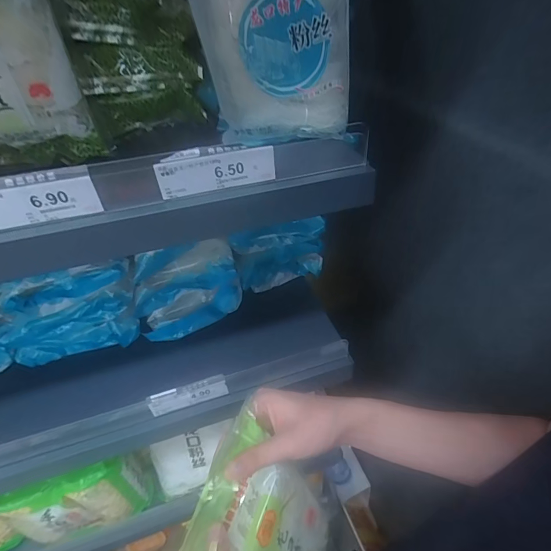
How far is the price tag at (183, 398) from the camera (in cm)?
50.4
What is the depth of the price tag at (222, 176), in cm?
31.3
